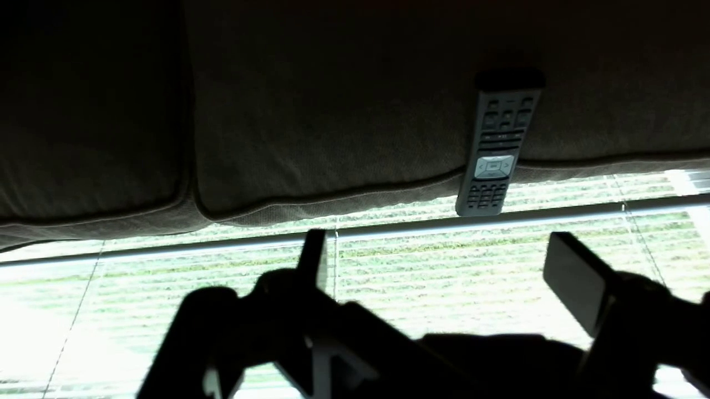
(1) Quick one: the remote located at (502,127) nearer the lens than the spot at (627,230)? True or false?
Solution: True
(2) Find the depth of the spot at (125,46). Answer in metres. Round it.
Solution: About 0.47 metres
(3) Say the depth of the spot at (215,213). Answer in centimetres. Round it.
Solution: About 47 centimetres
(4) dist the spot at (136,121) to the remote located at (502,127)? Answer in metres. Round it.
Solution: About 0.39 metres
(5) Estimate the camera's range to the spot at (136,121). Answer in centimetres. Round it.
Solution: About 45 centimetres
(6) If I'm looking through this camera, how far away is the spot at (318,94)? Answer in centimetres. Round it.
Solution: About 39 centimetres
